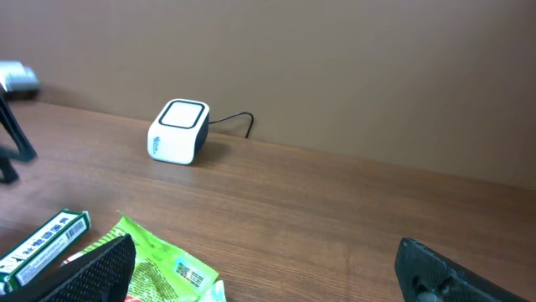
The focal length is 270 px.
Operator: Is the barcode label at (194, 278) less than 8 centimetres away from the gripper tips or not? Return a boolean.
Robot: false
